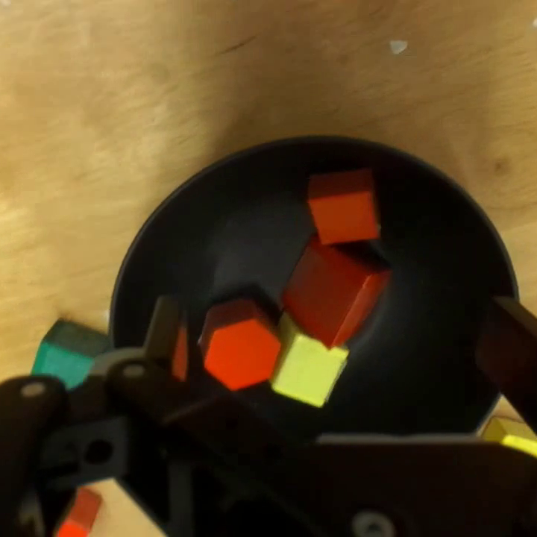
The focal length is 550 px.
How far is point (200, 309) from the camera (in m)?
0.29
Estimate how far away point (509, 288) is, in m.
0.23
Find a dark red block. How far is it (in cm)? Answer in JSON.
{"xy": [321, 291], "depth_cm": 27.0}
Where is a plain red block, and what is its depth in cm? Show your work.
Pixel: (346, 219)
Endpoints: (338, 172), (347, 242)
Apparent span = sqrt((347 - 338)^2 + (242 - 172)^2) = 71 px
Real span: about 3.4 cm
Depth = focal length * real span / apparent span = 550 * 3.4 / 71 = 26.3 cm
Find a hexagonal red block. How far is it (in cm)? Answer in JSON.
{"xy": [242, 355], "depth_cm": 26.9}
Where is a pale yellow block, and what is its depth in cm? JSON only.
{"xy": [311, 370], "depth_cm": 27.3}
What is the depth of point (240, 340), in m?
0.27
